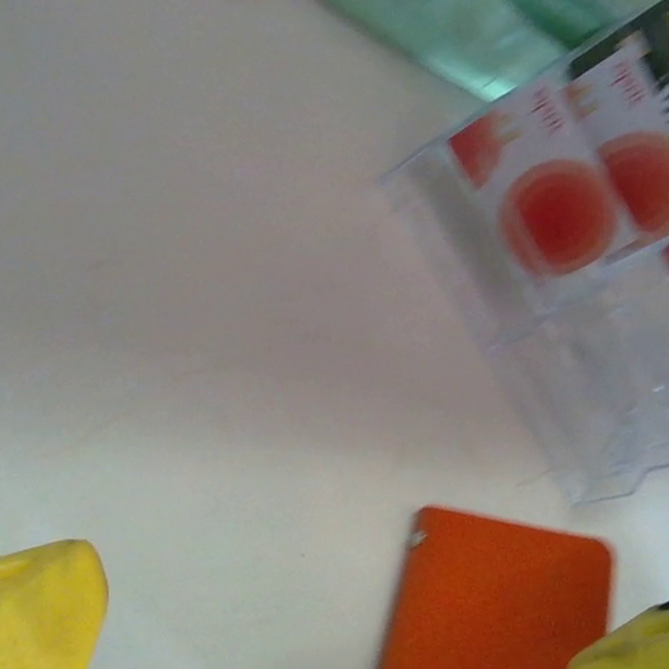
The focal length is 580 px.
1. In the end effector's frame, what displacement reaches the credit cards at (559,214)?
The hand-frame displacement from the fingertips to the credit cards at (559,214) is 8.0 cm right, 1.3 cm up and 20.4 cm forward.
